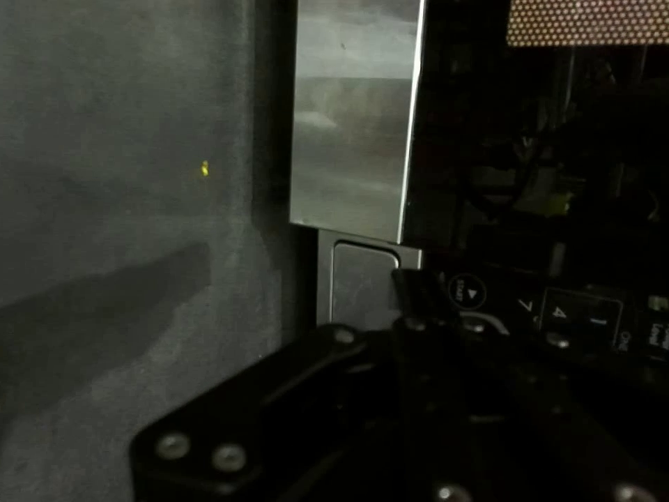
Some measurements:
Question: Need to know if the microwave near (354, 140) is further from the camera than the wide grey button near (362, 282).
Answer: No

Question: Need to know if the point at (236, 326) is further from the camera than the point at (304, 72).
Answer: Yes

Question: Need to know if the point at (118, 118) is further from the camera than the START button near (468, 292).
Answer: No

Question: Need to know if the point at (10, 263) is further from the camera than the point at (454, 237).
Answer: No

Question: In this picture, how far from the camera is the point at (403, 157)?
Answer: 19.1 centimeters from the camera.

